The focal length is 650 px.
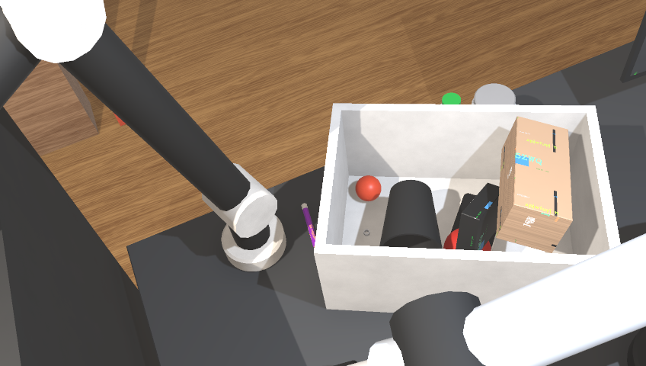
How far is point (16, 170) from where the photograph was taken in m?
0.74

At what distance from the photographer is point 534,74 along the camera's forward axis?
2.42m

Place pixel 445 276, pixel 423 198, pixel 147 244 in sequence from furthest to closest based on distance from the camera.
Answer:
pixel 147 244 → pixel 423 198 → pixel 445 276

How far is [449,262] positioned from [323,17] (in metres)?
2.08

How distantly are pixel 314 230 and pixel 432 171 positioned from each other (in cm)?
22.0

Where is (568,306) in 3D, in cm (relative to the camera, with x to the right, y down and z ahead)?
(21.4, 10.7, 56.4)

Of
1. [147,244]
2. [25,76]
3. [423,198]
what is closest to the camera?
[25,76]

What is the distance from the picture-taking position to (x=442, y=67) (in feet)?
8.18

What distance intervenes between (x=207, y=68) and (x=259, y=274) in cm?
175.3

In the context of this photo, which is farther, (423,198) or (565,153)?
(423,198)

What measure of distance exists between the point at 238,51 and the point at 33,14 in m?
2.18

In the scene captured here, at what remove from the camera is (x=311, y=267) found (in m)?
1.02

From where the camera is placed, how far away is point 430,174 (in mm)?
1084

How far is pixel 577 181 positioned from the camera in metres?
0.97

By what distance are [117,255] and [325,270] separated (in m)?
1.45

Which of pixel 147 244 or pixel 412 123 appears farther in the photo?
pixel 147 244

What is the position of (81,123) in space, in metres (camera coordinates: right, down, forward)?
(-0.891, -0.221, 2.394)

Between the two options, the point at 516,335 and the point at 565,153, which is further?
the point at 565,153

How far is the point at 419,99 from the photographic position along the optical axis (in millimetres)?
2409

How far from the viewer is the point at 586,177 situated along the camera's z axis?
917 millimetres

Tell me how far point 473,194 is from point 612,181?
8.87 inches

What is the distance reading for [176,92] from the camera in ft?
8.40

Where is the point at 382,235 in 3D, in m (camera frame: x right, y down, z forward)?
(0.085, 0.075, 0.920)
